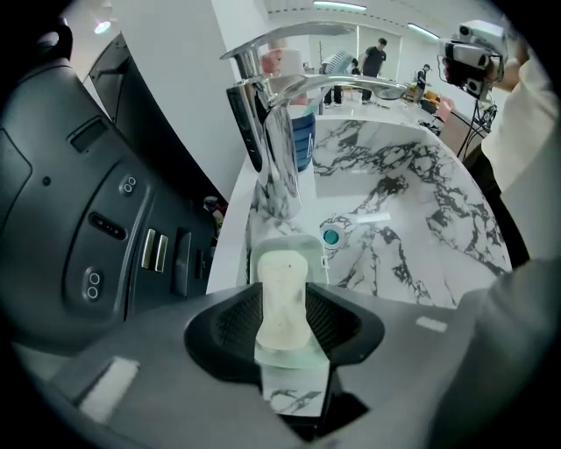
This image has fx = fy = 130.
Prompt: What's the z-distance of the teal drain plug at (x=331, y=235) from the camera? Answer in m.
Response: 0.287 metres

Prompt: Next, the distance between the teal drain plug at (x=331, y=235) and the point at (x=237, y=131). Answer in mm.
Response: 372 millimetres

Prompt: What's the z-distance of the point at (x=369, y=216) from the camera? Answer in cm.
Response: 28.8 centimetres

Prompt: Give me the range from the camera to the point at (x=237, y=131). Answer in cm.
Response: 31.8 centimetres

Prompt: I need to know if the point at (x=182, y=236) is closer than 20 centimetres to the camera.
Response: No

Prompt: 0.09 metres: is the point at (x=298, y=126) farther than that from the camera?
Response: Yes

